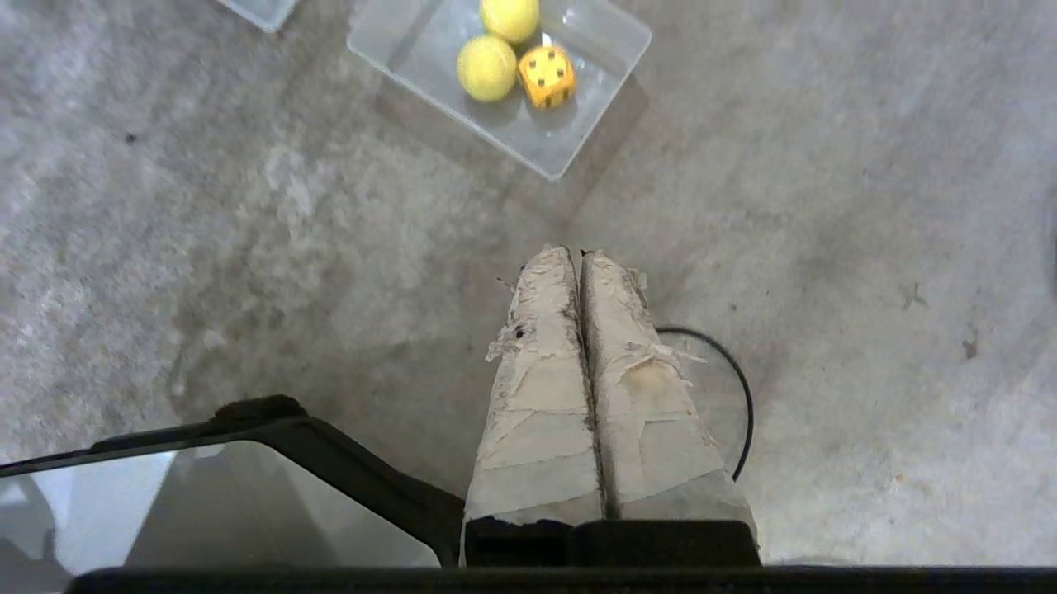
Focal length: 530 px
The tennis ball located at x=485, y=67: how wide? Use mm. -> 63mm
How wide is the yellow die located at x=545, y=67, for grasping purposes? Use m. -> 0.054m
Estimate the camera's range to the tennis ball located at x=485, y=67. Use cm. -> 55.7cm
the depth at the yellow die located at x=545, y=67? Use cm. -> 55.6cm
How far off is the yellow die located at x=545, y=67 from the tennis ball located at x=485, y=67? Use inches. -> 2.5in
